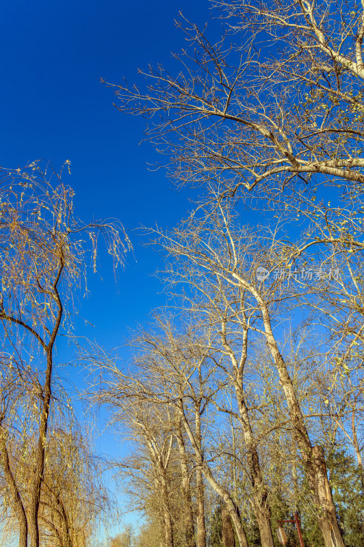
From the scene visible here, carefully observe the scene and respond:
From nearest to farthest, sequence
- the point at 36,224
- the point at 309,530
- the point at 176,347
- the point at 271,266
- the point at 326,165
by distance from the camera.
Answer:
the point at 36,224 < the point at 326,165 < the point at 271,266 < the point at 176,347 < the point at 309,530

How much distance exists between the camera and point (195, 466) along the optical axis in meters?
10.5

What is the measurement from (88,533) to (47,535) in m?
1.71

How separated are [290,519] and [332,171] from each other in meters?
18.4

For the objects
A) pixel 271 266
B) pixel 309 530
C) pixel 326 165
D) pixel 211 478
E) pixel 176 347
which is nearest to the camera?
pixel 326 165

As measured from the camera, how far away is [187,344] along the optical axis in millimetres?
11211

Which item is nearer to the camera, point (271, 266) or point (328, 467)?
point (271, 266)

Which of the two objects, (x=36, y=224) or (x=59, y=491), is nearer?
(x=36, y=224)

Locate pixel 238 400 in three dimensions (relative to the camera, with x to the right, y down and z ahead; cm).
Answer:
(145, 326, 1019)

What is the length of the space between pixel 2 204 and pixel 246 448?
8104mm

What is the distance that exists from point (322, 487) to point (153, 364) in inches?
251

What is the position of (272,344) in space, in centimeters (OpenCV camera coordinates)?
(208, 164, 910)

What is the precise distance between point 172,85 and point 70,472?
224 inches

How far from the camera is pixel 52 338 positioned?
4305 millimetres

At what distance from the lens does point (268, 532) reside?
888 cm

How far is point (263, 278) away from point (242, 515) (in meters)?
7.32

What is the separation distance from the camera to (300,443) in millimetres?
7730

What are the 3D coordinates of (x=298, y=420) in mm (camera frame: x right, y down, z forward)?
(2349, 2955, 7992)

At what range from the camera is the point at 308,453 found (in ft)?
25.0

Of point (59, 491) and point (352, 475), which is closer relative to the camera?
point (59, 491)

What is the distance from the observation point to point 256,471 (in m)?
9.37

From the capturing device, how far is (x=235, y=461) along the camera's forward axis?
33.6 feet

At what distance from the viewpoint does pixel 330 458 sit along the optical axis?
13898mm
